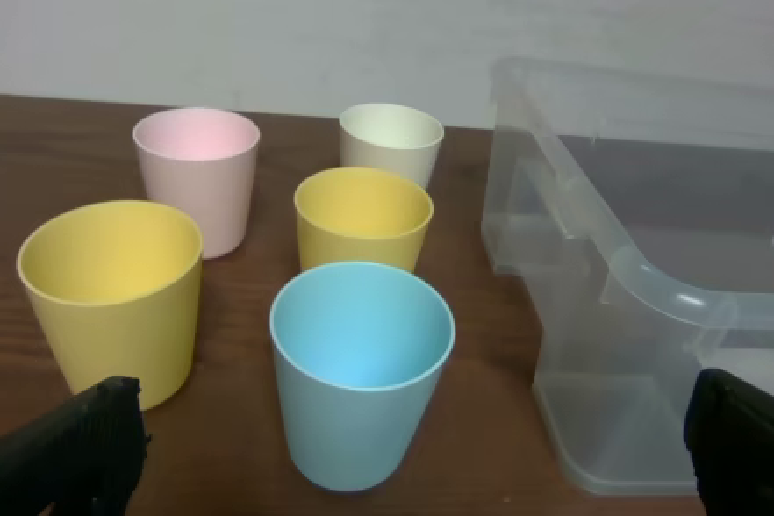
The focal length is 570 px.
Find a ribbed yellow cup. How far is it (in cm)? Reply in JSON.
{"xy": [109, 260], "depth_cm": 29.1}
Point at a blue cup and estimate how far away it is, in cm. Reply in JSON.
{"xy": [362, 323], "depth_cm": 27.7}
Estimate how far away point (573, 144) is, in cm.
44.2
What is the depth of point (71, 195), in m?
0.424
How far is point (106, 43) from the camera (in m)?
0.543
